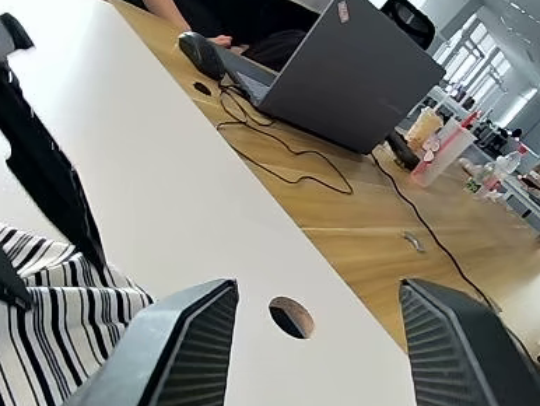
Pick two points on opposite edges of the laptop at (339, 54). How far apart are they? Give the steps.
Physical size ≈ 23.0 cm
Opposite edges: (279, 118), (380, 12)
Apparent size = sqrt((380 - 279)^2 + (118 - 12)^2) = 146 px
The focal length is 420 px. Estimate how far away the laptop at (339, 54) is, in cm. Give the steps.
Depth = focal length * physical size / apparent size = 420 * 23.0 / 146 = 66.2 cm
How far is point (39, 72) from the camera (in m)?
0.42
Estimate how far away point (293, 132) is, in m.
0.75
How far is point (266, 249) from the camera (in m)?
0.43
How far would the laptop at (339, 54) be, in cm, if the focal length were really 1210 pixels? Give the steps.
Depth = focal length * physical size / apparent size = 1210 * 23.0 / 146 = 190.6 cm
